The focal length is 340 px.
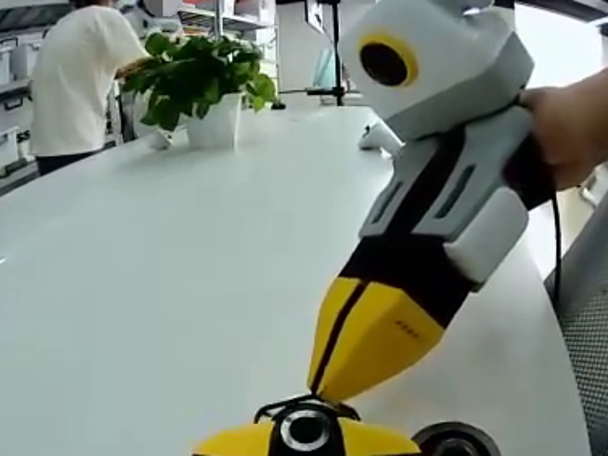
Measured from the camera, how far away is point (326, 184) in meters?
0.473

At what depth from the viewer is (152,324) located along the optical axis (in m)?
0.207

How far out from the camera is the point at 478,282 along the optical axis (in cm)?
11.5

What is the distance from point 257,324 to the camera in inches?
8.12

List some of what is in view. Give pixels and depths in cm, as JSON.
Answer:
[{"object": "wheel", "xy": [305, 434], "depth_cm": 11.6}]

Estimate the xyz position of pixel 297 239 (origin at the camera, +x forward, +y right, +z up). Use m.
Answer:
(0.316, -0.006, -0.010)

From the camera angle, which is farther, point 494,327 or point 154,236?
point 154,236

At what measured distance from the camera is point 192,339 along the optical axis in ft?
0.639

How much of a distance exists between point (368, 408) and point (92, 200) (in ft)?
1.772

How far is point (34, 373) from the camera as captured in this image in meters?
0.158

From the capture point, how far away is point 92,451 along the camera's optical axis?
115mm

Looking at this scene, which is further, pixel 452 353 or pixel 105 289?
pixel 105 289

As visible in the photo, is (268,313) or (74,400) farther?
(268,313)

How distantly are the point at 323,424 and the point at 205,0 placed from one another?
4.419 m

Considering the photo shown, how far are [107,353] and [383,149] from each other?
615 millimetres

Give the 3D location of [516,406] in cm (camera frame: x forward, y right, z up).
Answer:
(13.1, 10.9, -8.9)

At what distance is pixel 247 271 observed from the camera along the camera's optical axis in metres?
0.266

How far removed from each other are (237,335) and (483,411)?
14.6cm
